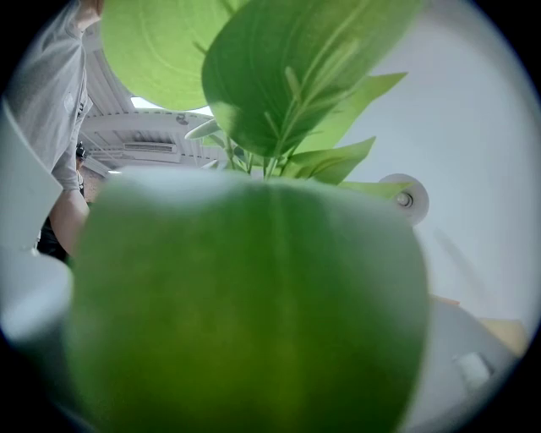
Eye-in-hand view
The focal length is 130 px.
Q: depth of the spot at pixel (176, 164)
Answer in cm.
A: 292 centimetres
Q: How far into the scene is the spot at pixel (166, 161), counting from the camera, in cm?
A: 260 centimetres
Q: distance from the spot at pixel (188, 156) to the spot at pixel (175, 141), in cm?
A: 78 centimetres
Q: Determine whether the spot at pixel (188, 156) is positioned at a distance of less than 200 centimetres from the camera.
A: No
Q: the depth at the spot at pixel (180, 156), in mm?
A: 2946 millimetres
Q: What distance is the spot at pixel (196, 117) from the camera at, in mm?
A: 1796 millimetres
